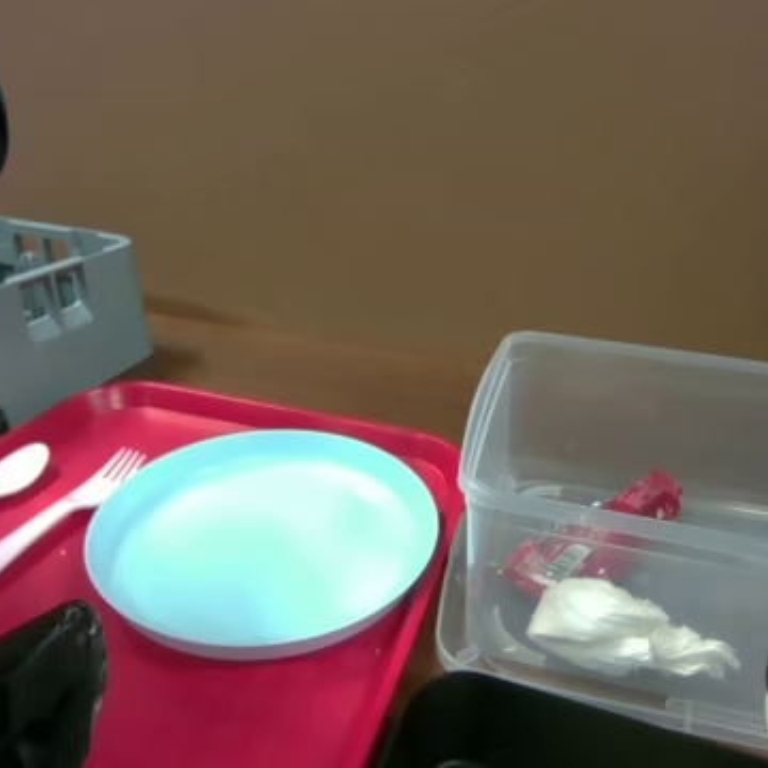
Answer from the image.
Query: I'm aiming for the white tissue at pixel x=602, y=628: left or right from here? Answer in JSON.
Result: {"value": "right"}
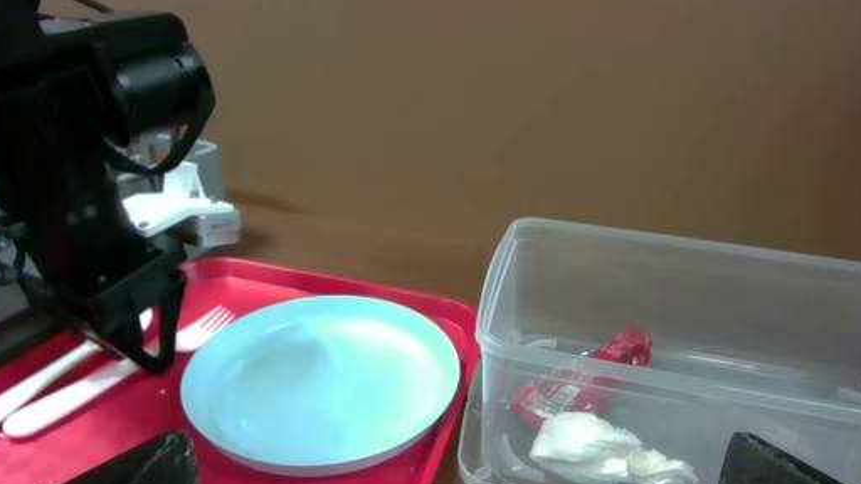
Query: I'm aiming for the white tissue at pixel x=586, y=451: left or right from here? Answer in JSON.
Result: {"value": "right"}
